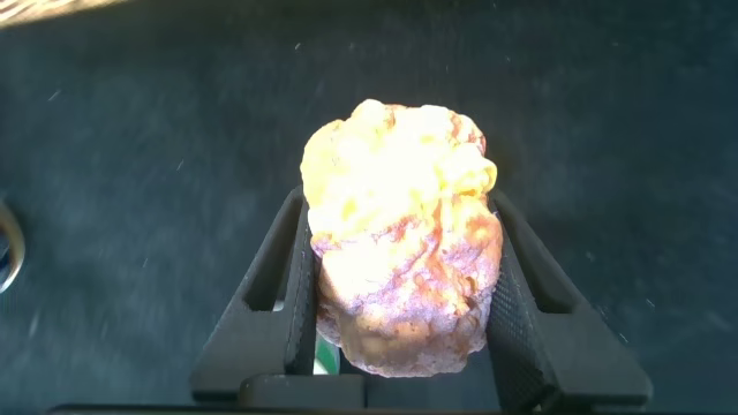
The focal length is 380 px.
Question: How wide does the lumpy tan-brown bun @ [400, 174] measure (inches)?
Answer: 1.9 in

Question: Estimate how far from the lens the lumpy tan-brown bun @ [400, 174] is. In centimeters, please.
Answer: 9.2 cm

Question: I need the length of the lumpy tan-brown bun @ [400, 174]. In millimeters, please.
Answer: 72 mm

